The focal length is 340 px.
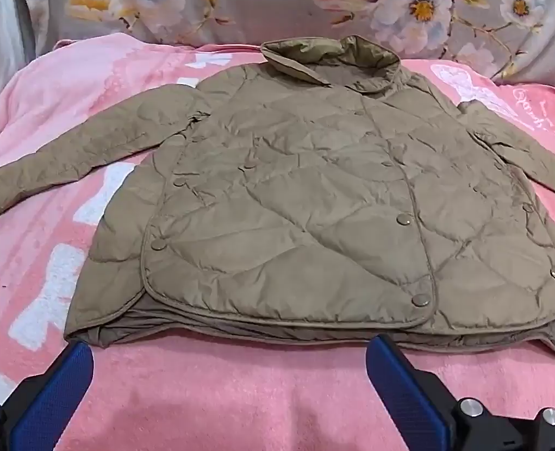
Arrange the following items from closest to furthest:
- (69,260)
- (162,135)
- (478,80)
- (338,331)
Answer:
(338,331), (69,260), (162,135), (478,80)

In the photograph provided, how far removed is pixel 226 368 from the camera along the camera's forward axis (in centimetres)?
21.8

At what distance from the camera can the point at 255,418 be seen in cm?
19.3

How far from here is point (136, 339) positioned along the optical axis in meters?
0.23

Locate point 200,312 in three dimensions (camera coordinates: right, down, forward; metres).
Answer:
(-0.051, 0.059, 0.215)

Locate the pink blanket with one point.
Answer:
[206,432]

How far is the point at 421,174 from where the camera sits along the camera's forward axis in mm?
339

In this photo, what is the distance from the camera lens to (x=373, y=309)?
212 millimetres

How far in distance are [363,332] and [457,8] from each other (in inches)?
32.04

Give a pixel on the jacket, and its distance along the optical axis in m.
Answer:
(315, 209), 0.290 m

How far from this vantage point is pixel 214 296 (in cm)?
21.8

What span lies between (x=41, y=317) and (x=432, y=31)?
3.021 ft

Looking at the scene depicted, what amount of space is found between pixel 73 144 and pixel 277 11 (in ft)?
1.67

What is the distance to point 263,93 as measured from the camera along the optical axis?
51.1 cm

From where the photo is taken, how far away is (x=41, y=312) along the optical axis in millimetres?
234

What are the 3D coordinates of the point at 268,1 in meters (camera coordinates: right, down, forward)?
(-0.001, -0.483, 0.607)

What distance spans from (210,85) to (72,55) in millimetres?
336

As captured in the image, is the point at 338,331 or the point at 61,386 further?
the point at 338,331

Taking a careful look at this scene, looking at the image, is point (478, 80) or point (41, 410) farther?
point (478, 80)
